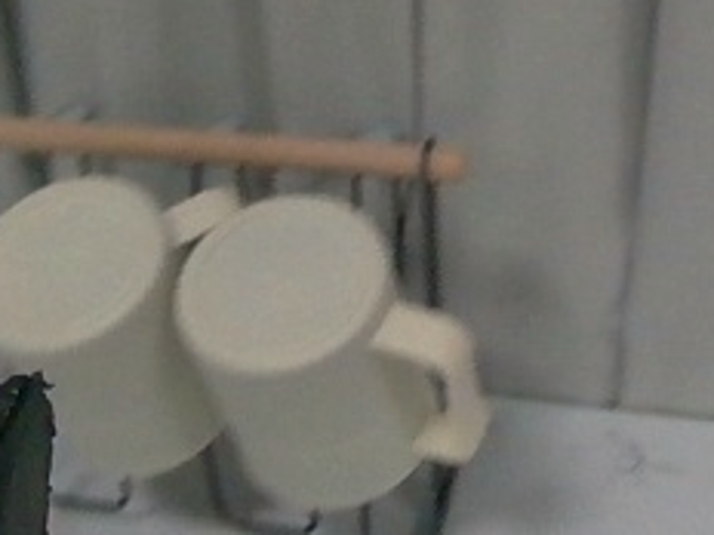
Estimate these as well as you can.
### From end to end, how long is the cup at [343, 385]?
118 millimeters

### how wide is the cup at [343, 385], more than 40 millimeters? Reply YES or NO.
YES

